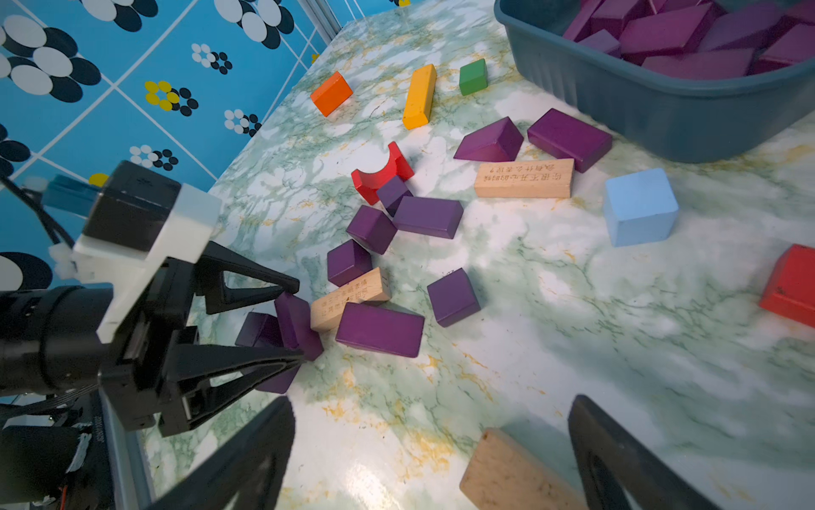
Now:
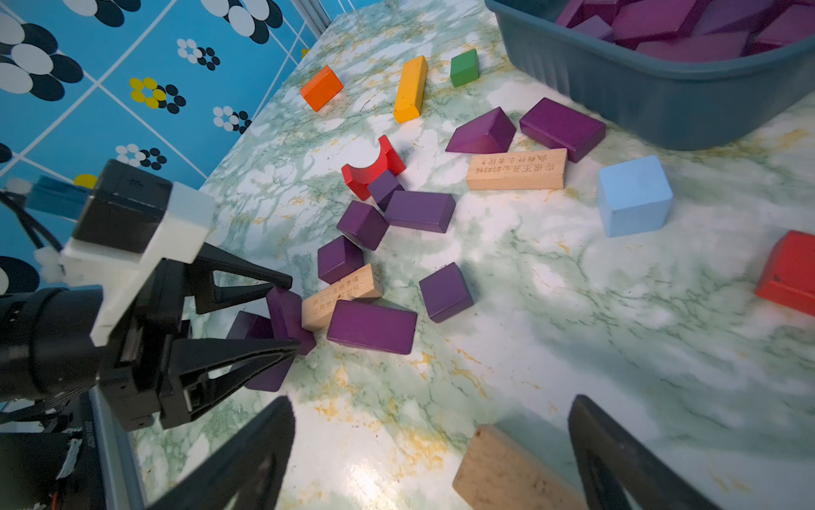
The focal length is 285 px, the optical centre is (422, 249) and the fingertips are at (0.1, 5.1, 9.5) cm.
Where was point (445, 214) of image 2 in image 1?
[452, 221]
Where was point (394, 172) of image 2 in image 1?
[403, 178]
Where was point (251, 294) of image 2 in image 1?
[260, 296]
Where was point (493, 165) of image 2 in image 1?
[501, 173]
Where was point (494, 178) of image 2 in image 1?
[502, 186]
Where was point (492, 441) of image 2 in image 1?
[499, 444]
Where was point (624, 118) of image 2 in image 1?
[630, 130]
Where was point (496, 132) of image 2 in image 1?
[504, 141]
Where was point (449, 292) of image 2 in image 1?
[457, 297]
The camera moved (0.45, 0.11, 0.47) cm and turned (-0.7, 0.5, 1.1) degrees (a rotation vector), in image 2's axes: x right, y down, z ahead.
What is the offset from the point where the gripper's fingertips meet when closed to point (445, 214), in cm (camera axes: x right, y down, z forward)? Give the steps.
Match in image 1: (452, 221)
Lens distortion: small
Without the rotation = (452, 221) rotated by (0.7, -0.5, -1.1) degrees = (449, 217)
Disparity in x = 449 - 445 = 4 px, too small to triangulate
Estimated depth ~ 23.6 cm
Right of the camera ~ 1.8 cm
Down from the camera ~ -2.7 cm
From the fingertips = (right, down, depth) - fingertips = (1.8, -2.7, 23.6) - (0.1, 5.1, 9.5) = (1.7, -7.8, 14.1) cm
Between the fingers? no
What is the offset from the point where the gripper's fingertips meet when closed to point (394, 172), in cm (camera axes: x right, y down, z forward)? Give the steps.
Match in image 1: (403, 178)
Lens distortion: small
Without the rotation = (403, 178) rotated by (0.7, -0.5, -1.1) degrees = (399, 175)
Disparity in x = 399 - 394 = 5 px, too small to triangulate
Estimated depth ~ 29.7 cm
Right of the camera ~ -2.9 cm
Down from the camera ~ -7.5 cm
From the fingertips = (right, down, depth) - fingertips = (-2.9, -7.5, 29.7) - (0.1, 5.1, 9.5) = (-3.0, -12.6, 20.2) cm
Between the fingers? no
